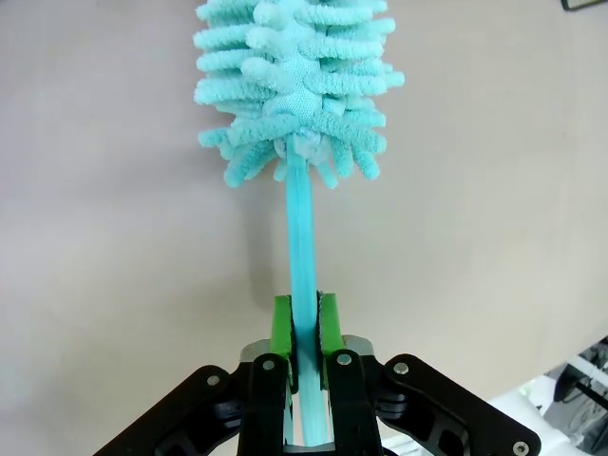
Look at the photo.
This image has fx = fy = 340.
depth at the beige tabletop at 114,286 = 199 mm
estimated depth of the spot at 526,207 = 250 mm
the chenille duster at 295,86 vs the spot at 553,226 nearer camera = The chenille duster at 295,86
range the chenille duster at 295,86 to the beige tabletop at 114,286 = 173 mm
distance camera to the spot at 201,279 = 210 mm
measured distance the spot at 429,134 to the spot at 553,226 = 163 mm
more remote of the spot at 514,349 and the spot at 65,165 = The spot at 514,349
